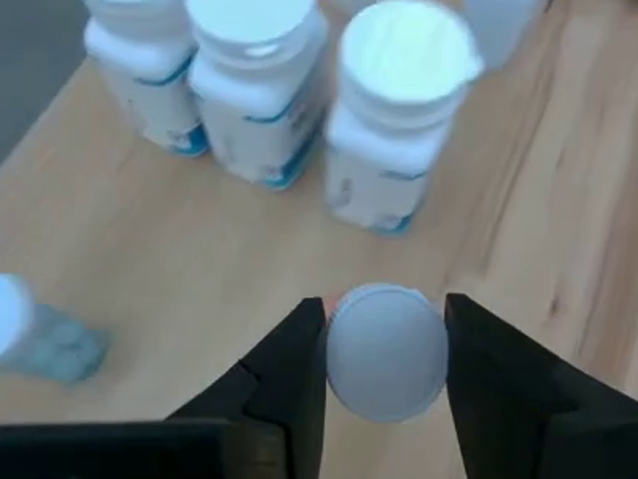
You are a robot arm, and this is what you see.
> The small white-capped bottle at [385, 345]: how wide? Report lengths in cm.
2.3 centimetres.
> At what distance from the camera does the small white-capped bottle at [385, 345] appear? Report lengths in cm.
9.5 centimetres.
